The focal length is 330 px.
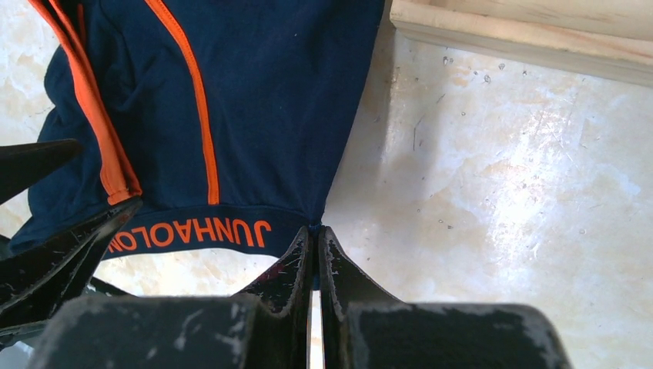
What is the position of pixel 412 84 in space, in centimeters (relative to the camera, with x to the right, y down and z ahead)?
(4.3, -5.1, 16.6)

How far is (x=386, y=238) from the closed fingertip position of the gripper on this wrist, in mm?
58

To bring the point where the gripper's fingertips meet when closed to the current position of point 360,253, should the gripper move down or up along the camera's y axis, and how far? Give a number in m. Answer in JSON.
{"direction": "down", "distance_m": 0.019}

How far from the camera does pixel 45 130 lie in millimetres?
239

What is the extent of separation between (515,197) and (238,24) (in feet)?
0.562

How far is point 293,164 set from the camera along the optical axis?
0.185 metres

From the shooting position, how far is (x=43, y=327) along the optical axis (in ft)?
0.552

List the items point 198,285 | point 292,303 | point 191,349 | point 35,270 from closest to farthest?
point 191,349 → point 292,303 → point 35,270 → point 198,285

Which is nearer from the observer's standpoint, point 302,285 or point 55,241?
point 302,285

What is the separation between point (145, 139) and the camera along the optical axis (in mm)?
225

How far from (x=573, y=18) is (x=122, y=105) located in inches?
9.93

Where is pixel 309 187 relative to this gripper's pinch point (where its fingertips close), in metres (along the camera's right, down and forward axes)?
(-0.006, -0.020, 0.033)

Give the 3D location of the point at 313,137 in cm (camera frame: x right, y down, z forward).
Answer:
(-0.7, -2.6, 17.7)

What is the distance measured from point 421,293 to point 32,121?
13.14 inches

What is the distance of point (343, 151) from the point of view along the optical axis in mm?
177

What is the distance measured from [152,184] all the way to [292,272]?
7.15 inches

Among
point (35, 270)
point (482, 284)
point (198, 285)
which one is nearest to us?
point (35, 270)

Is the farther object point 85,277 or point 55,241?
point 85,277

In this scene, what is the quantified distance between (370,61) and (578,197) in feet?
0.383

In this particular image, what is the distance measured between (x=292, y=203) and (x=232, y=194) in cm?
4.4

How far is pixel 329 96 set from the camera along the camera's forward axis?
169 millimetres

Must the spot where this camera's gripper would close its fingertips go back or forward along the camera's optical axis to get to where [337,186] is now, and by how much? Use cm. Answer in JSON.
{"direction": "forward", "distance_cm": 4.5}

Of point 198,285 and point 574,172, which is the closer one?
point 574,172

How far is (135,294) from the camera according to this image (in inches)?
11.28

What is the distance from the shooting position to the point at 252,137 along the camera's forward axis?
194mm

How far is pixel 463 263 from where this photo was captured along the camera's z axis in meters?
0.180

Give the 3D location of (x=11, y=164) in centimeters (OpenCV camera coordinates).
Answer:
(-16.8, -1.2, 17.6)
